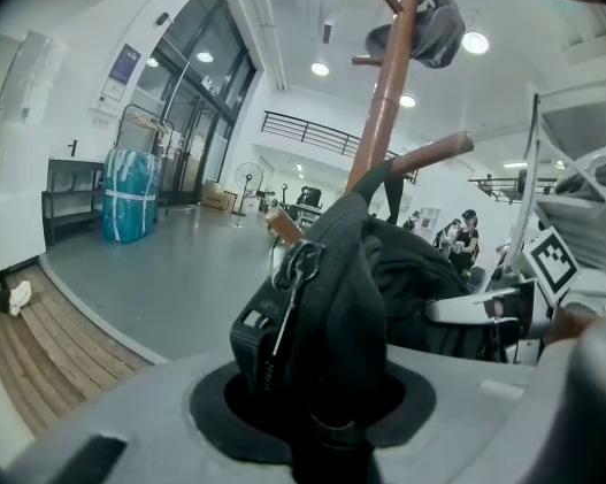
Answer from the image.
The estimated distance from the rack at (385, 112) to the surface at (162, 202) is 382 cm.
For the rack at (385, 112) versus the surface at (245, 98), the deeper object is the surface at (245, 98).
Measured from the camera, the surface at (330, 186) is 599 cm away.
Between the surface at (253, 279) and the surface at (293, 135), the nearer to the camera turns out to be the surface at (253, 279).
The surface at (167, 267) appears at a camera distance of 132 cm.
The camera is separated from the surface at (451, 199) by 402 cm.
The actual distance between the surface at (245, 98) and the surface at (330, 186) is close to 393 cm.
